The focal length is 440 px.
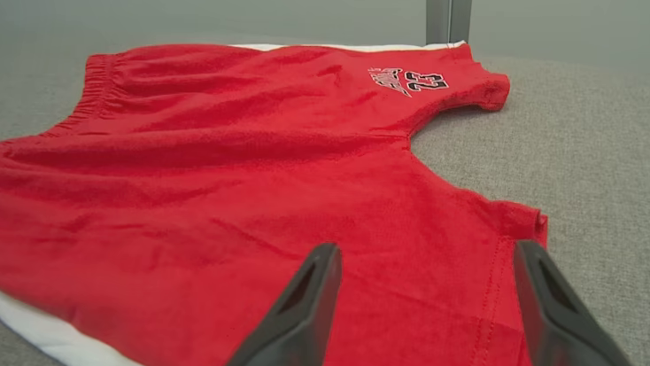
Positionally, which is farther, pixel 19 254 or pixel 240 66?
pixel 240 66

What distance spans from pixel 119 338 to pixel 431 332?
121 mm

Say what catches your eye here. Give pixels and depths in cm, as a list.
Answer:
- red fabric (243, 169): 25.1 cm

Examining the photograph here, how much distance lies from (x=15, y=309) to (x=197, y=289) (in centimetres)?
7.1

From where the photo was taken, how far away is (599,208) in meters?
0.208

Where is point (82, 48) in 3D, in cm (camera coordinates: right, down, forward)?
(-22.5, -12.6, 46.9)

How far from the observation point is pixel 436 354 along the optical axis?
0.162 meters

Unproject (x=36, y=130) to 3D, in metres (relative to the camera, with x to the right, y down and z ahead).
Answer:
(-0.192, -0.034, 0.337)

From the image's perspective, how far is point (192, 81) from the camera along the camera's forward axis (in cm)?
32.5

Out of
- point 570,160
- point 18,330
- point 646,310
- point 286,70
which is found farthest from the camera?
point 286,70

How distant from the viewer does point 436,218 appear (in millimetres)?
203

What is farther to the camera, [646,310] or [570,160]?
[570,160]

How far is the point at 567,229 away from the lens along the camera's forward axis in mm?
200

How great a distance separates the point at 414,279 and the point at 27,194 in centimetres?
18.8

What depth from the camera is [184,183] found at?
244 mm

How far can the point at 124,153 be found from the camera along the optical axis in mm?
247

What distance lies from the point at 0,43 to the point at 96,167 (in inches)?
14.31

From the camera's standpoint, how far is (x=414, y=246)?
0.650 ft
